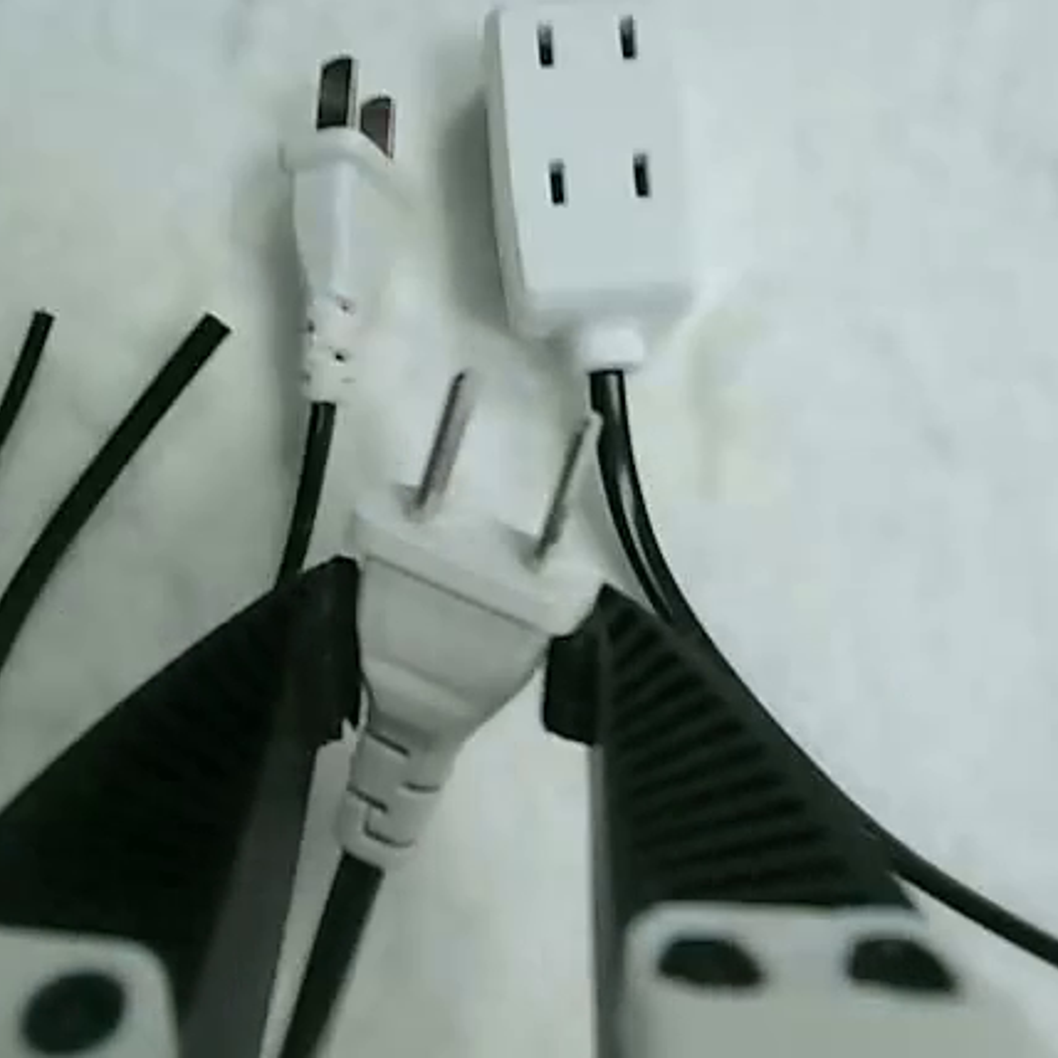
The camera's distance to the white plug comes out to 12.1 centimetres.
Side to side, the width of the outlet socket is about 2.7 centimetres.
The overall length of the outlet socket works out to 4.7 centimetres.
The estimated depth of the outlet socket from the camera is 15.9 centimetres.
